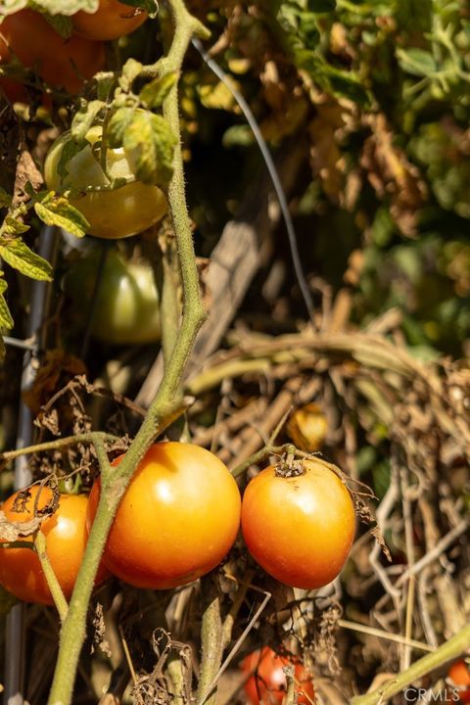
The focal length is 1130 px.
Please work out how wide the ripe orange tomato seen at 171,518 is. In cm, please. A rough figure will do. -> roughly 6 cm
Say how far the tomato plant stem seen at 51,577 is from the twig seen at 384,634. In cm, please. A rough figure will do. -> About 22 cm apart.
For the log: distance between the ripe orange tomato seen at 171,518 and the green unripe tomato seen at 105,204, in cm? A rough figure will do. -> They're about 15 cm apart.
What is the depth value of the ripe orange tomato seen at 171,518, in cm? A rough figure will do. -> Approximately 45 cm.
